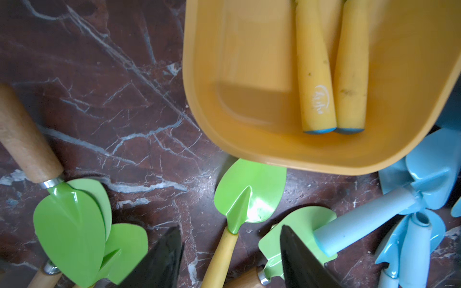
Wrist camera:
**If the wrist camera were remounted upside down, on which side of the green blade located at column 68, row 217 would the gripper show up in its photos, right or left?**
left

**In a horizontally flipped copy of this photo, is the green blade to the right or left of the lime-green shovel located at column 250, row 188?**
right

